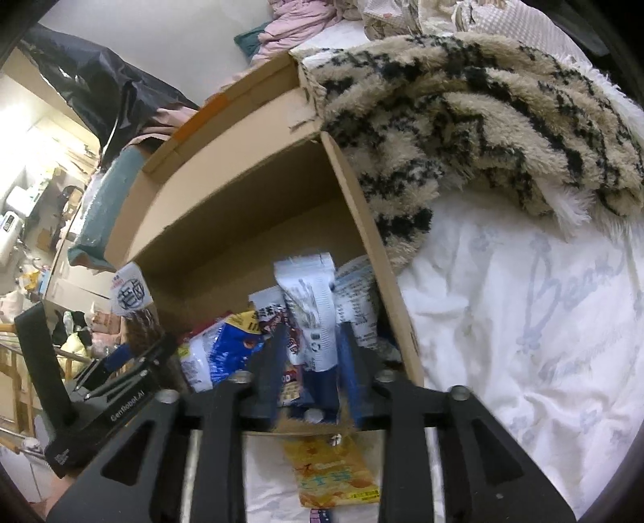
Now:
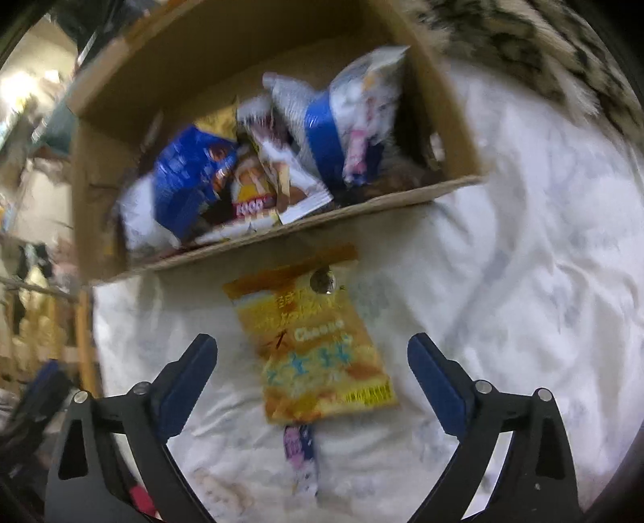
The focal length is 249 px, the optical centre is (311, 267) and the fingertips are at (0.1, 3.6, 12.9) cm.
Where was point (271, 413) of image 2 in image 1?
[304, 502]
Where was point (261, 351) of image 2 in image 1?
[296, 471]
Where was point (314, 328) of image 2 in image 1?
[327, 463]
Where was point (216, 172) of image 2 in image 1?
[251, 355]
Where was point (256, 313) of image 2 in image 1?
[291, 449]
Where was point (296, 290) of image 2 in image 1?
[316, 441]
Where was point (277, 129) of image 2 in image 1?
[289, 321]
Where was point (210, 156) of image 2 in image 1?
[244, 346]
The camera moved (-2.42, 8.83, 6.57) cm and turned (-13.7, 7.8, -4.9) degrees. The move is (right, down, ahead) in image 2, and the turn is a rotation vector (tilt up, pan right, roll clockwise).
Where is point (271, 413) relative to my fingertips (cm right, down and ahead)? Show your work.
Same point in image 1: (304, 502)
Lens distortion: too large to triangulate
Estimated depth ≈ 13.8 cm
Right of the camera ≈ -2.6 cm
Down from the camera ≈ 9.4 cm
Offset = (right, down, depth) − fingertips = (-2.6, 9.4, 13.8) − (0.1, 3.6, 12.9) = (-2.7, 5.8, 0.9) cm
Would closing now pinch that exact spot? no
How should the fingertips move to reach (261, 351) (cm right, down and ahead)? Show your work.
Same point in image 1: (296, 471)
Lens distortion: too large to triangulate
Estimated depth ≈ 13.6 cm
Right of the camera ≈ -2.9 cm
Down from the camera ≈ 4.9 cm
Offset = (right, down, depth) − fingertips = (-2.9, 4.9, 13.6) − (0.1, 3.6, 12.9) = (-3.0, 1.3, 0.7) cm
Would closing now pinch that exact spot? maybe
